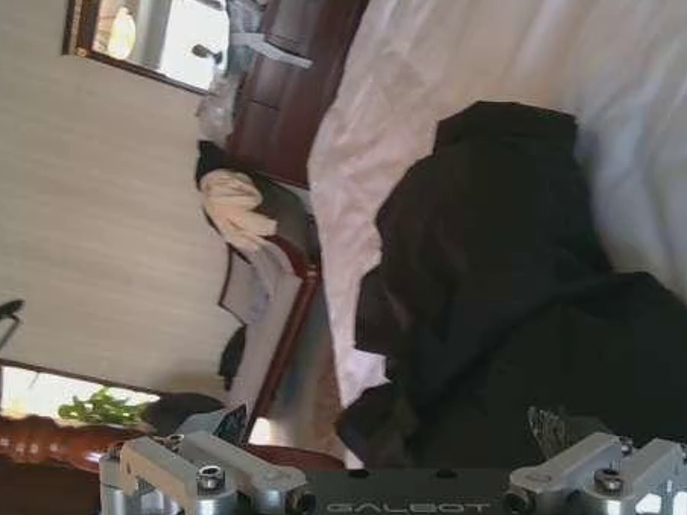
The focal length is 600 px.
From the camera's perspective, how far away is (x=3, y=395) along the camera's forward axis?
4762mm

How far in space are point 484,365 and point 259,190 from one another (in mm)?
3258

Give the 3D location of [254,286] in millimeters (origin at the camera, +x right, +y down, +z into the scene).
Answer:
(-566, 188, 3833)

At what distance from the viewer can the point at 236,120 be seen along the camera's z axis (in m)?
3.321

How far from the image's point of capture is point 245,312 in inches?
168.78

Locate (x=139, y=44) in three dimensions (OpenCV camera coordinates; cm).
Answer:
(-117.7, -122.8, 350.0)

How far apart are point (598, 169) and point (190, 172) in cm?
368.0

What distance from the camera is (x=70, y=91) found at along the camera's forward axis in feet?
11.959

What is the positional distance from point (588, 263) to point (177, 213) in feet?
12.714

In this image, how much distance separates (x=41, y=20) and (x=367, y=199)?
3.145m

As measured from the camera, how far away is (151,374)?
4701mm

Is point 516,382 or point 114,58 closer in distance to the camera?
point 516,382

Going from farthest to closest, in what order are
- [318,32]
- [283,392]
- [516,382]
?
1. [283,392]
2. [318,32]
3. [516,382]

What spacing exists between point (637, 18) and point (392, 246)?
29.3 cm

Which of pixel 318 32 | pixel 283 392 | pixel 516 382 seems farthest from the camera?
pixel 283 392

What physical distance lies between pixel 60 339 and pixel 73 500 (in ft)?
4.477

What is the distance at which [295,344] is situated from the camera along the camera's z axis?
14.711 feet

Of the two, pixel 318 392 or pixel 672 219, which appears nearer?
pixel 672 219

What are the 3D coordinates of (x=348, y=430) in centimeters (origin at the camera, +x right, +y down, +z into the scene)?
(0.5, 15.6, 52.8)

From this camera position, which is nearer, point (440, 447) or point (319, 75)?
point (440, 447)

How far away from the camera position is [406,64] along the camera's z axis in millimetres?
1167

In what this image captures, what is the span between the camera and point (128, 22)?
3.439m

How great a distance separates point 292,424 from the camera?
3.956 metres
